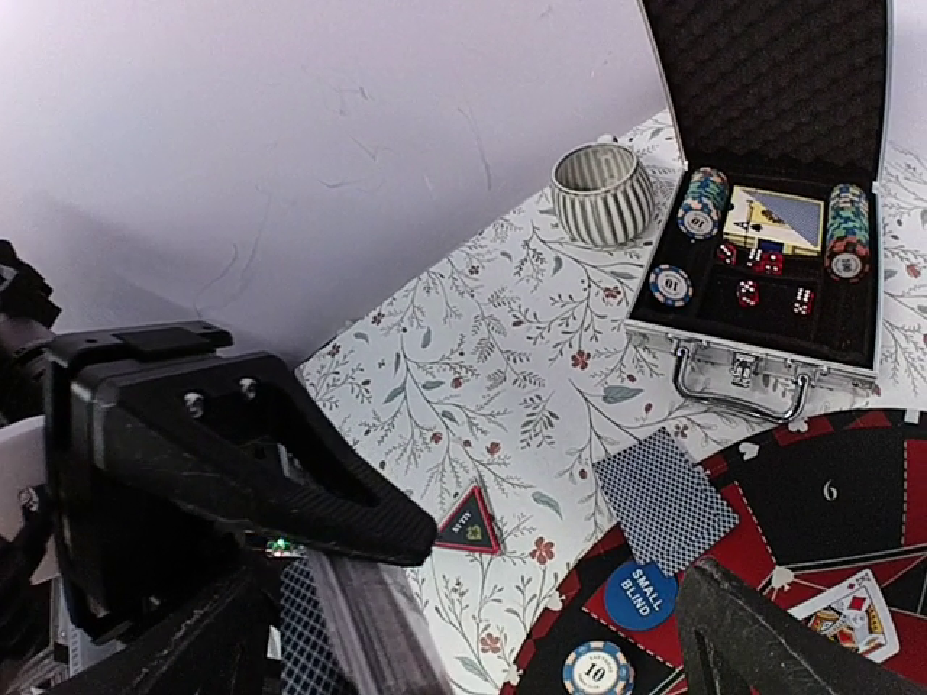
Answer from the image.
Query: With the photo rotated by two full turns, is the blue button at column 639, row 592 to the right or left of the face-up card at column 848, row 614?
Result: left
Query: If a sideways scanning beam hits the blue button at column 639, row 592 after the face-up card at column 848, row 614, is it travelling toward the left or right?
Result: left
